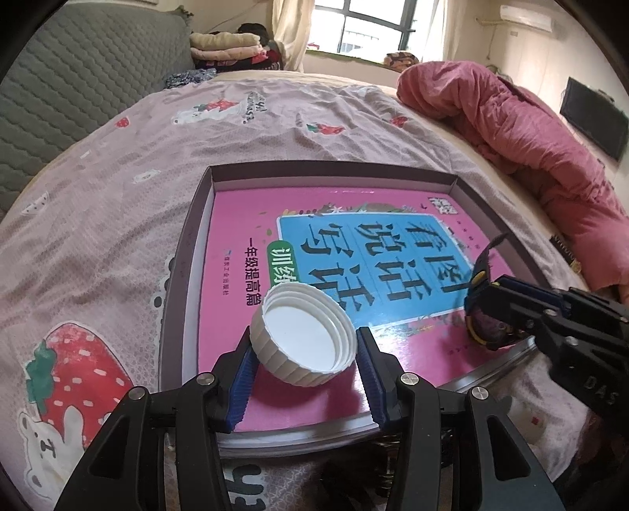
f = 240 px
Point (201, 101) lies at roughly 45.9 cm from the camera.
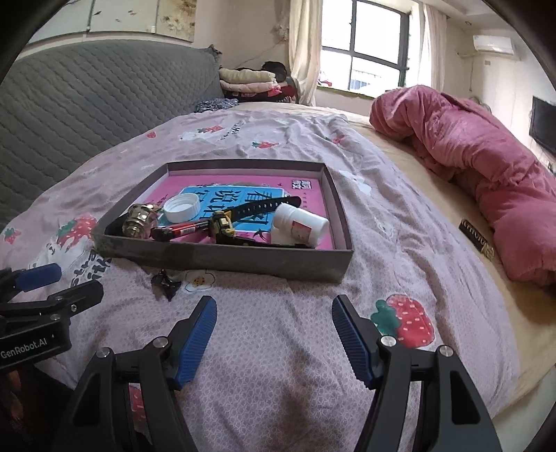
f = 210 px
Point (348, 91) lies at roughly 218.0 cm from the camera.
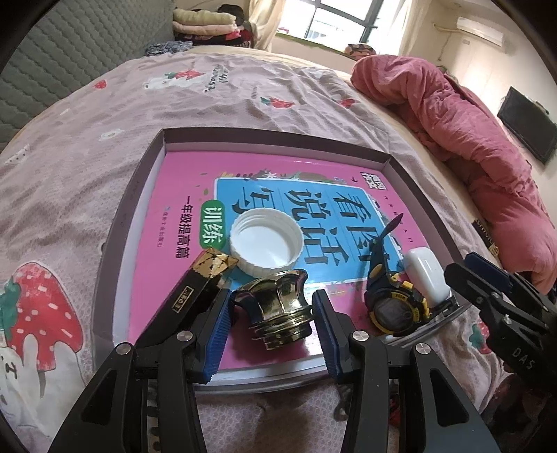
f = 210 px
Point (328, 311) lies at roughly 9.3 cm from the camera.
